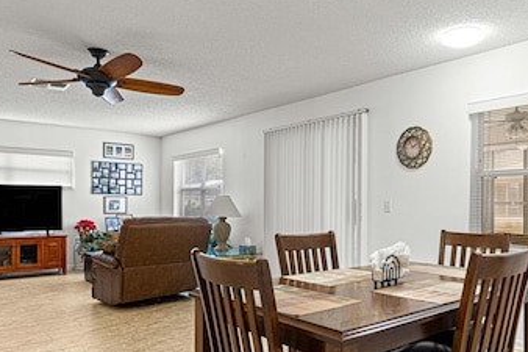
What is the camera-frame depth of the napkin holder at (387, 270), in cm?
222.8
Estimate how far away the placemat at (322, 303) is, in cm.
189.7
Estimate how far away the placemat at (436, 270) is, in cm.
270.5
